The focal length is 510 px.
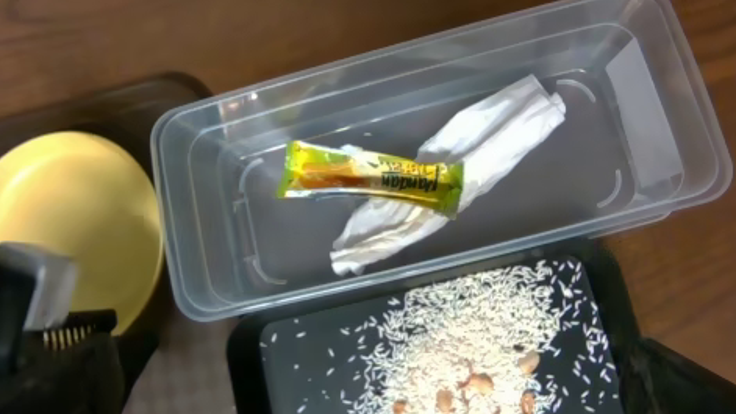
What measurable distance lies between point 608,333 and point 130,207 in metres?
0.376

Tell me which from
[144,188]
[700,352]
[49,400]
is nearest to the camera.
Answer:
[49,400]

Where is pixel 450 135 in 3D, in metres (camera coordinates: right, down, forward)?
(0.060, -0.052, 0.366)

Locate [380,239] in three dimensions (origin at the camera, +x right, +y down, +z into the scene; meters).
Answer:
(0.009, 0.023, 0.364)

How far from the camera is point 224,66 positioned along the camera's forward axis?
16.76 inches

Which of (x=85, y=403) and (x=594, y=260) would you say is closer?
(x=85, y=403)

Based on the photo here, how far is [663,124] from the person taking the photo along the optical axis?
30.7 centimetres

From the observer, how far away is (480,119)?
36.4 cm

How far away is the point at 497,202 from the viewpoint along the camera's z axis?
37.4 centimetres

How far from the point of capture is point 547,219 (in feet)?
1.208

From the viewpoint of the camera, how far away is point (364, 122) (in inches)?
15.38

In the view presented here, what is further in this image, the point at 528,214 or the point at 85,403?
the point at 528,214

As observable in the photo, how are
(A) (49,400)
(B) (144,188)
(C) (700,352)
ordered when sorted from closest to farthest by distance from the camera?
(A) (49,400) < (C) (700,352) < (B) (144,188)

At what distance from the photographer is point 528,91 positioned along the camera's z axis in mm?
355

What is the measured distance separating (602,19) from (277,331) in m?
0.309

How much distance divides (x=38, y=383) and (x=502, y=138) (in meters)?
0.327

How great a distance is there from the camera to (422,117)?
388 mm

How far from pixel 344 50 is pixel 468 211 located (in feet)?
0.543

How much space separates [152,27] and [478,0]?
0.282m

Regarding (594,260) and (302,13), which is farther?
(302,13)

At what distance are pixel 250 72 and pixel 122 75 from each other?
0.118 metres

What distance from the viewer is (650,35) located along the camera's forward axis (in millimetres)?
297

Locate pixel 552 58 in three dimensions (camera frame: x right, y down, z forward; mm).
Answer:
(130, -105, 354)
